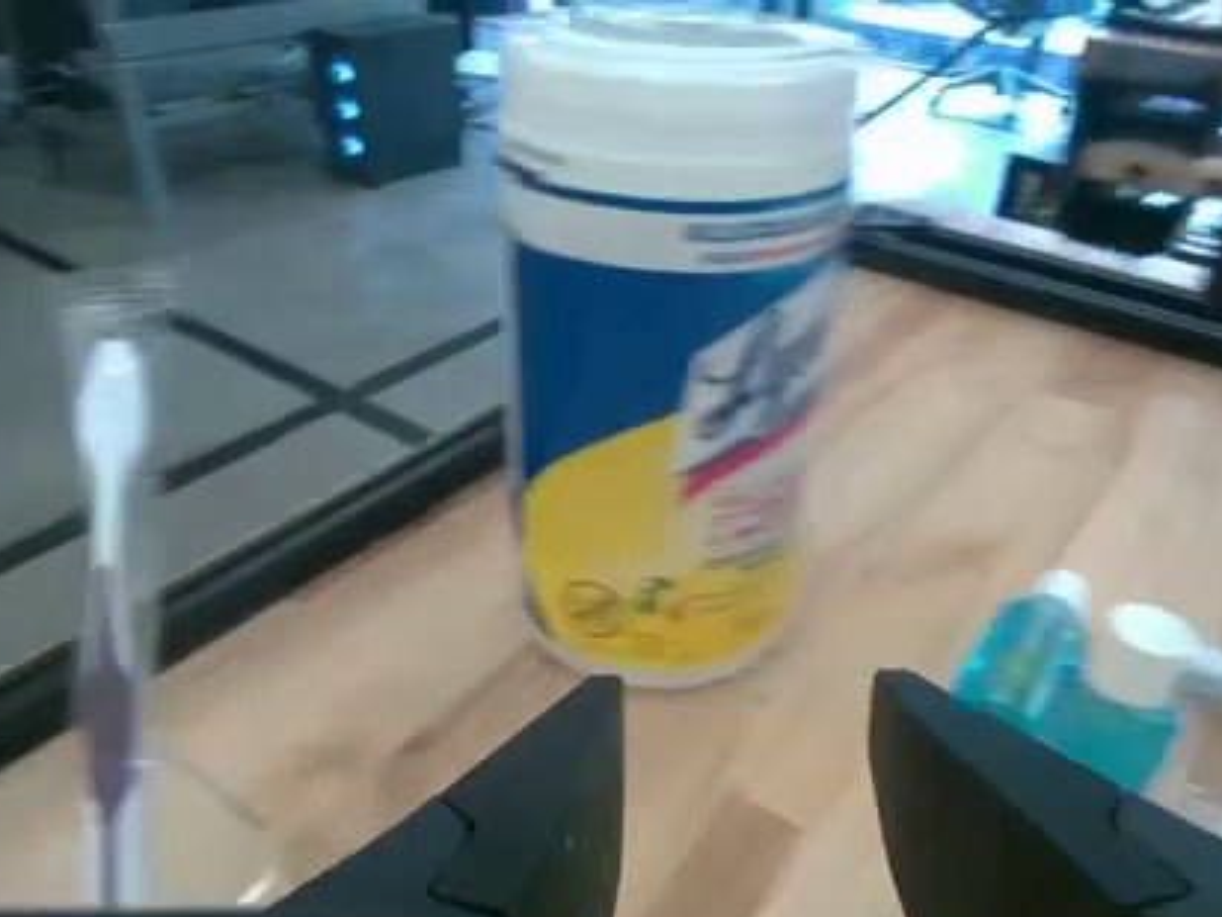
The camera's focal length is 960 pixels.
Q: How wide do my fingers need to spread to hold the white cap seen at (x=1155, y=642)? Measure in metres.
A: Roughly 0.020m
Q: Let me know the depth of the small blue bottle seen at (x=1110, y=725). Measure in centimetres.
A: Roughly 27.0cm
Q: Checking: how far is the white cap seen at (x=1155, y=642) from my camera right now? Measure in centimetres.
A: Roughly 25.7cm
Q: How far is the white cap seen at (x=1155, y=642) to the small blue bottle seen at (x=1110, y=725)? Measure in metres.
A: Roughly 0.028m
